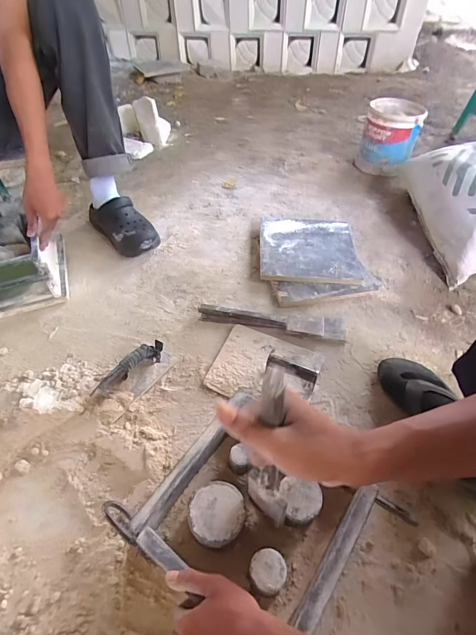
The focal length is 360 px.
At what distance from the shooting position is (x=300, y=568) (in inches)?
18.08

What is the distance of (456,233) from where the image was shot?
851 mm

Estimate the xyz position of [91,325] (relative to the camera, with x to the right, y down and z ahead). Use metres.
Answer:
(-0.323, 0.017, 0.788)

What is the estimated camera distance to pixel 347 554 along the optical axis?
0.430m

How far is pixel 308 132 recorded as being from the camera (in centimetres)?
140.1

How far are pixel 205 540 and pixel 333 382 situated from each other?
383 millimetres

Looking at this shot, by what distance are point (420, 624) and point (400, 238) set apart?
0.820 m

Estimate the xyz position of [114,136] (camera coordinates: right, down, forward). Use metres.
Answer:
(-0.272, -0.398, 0.789)

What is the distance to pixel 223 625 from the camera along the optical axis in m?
0.364

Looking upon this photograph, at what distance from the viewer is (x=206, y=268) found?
0.899 metres

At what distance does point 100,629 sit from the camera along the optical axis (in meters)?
0.471

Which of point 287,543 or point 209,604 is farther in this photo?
point 287,543

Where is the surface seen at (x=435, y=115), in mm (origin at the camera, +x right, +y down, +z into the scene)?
(865, -885, 1569)

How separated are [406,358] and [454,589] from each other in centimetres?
39.0

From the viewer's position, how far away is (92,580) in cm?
49.5

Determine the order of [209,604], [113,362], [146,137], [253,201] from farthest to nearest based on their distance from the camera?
[146,137], [253,201], [113,362], [209,604]

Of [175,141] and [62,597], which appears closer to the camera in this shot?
[62,597]

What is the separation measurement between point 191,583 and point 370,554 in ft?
0.952

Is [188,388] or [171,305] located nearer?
[188,388]

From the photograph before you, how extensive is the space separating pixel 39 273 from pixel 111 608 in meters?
0.601

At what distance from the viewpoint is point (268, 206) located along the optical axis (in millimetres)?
1087

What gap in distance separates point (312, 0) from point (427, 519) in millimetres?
2018

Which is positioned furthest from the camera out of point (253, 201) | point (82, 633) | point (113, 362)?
point (253, 201)
